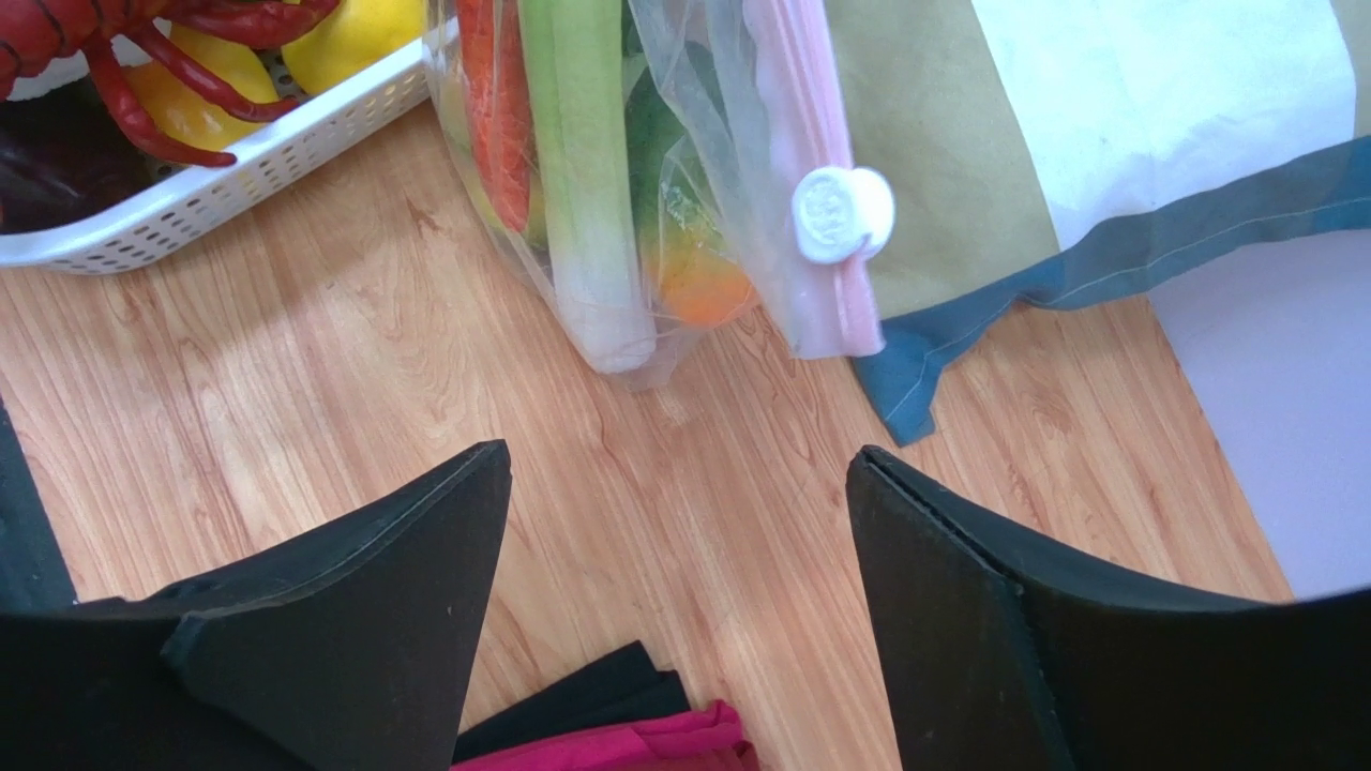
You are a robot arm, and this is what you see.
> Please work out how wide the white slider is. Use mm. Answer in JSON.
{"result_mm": 18}
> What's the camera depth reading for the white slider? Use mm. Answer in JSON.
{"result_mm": 117}
